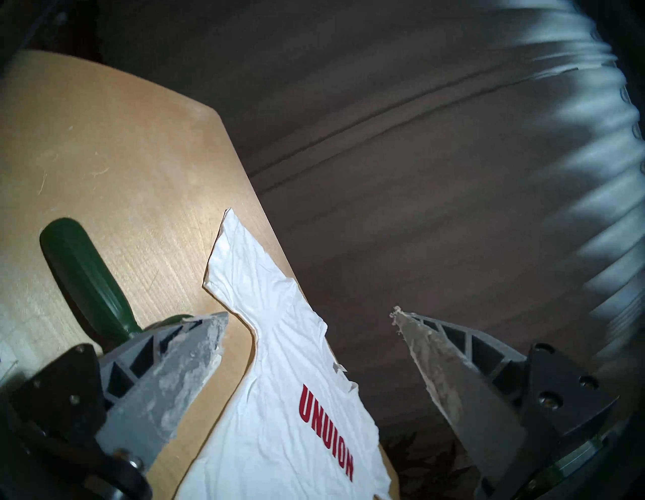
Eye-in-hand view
Q1. Need to know how much deeper the surface at (315, 196) is than the surface at (167, 308). Report lengths in metres. Tell me briefly.
A1. Roughly 0.862 meters.

Q2. distance from camera to the surface at (124, 313) (metres)? Tell me briefly.
A2. Maybe 0.142 meters.

Q3. Estimate how far from the lens the surface at (394, 15) is. Report lengths in metres. Tell me briefly.
A3. I'd estimate 0.812 meters.

Q4. At what distance from the camera does the surface at (233, 298) appear (metres)? Tell me briefly.
A4. That's 0.306 meters.

Q5. Okay, the surface at (247, 317) versus the surface at (290, 195): which one's closer to the camera? Tell me briefly.
A5. The surface at (247, 317) sits closer.

